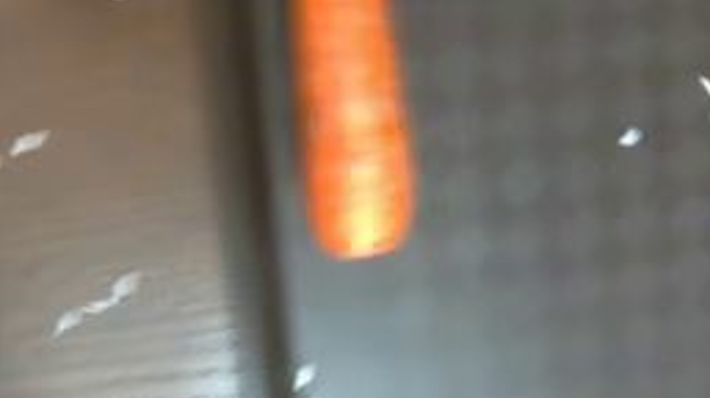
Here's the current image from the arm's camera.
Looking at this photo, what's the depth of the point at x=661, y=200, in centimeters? Roughly 27.8 cm from the viewpoint.
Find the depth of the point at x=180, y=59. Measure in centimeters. The camera is 24.7 cm from the point at x=180, y=59.
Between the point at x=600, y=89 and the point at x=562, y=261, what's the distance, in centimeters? approx 5.2 cm
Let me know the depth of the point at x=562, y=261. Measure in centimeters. 27.5 cm or so.
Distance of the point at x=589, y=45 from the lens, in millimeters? About 266 mm from the camera.
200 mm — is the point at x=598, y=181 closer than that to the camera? no
